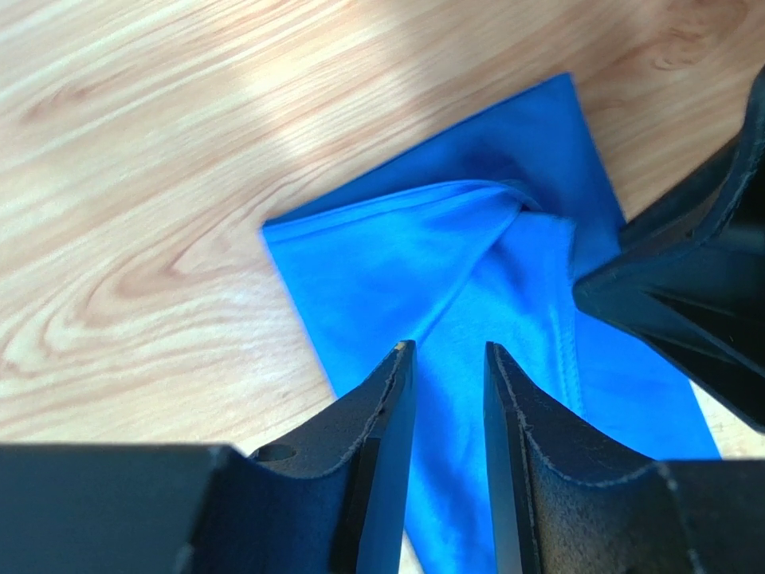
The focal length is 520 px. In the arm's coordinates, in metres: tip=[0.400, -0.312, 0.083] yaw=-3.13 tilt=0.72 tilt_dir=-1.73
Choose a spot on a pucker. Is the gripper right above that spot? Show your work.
Pucker: pixel (529, 210)
Going straight down, the gripper lands at: (428, 313)
Gap right in the picture ≈ 0.039 m
Gap up in the picture ≈ 0.042 m
Picture right, in the arm's axes = (cos(yaw), sin(yaw)) = (cos(-3.13), sin(-3.13)) = (-1.000, -0.012)
Picture up, in the arm's axes = (-sin(yaw), cos(yaw)) = (0.012, -1.000)
Move = gap right · picture right + gap up · picture up = 0.039 · (-1.000, -0.012) + 0.042 · (0.012, -1.000) = (-0.038, -0.042) m
New position = tip + move = (0.400, -0.312) + (-0.038, -0.042) = (0.362, -0.354) m
Distance to move = √((-0.038)² + (-0.042)²) = 0.057 m
Lined up (within 0.02 m)? 0.057 ≥ 0.02, so no
